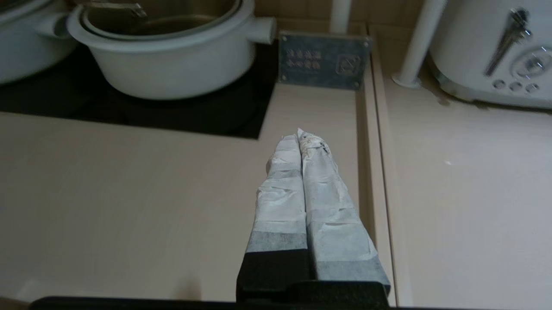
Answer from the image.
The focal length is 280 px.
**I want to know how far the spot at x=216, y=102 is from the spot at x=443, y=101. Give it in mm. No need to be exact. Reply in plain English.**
401 millimetres

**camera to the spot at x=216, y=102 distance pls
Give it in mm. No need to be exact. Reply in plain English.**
The spot at x=216, y=102 sits about 479 millimetres away.

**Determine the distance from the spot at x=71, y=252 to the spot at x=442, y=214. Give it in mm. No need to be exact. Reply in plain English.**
~436 millimetres

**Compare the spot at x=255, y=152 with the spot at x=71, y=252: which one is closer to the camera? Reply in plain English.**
The spot at x=71, y=252 is closest.

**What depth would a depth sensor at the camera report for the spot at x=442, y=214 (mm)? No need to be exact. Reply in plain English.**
Roughly 338 millimetres.

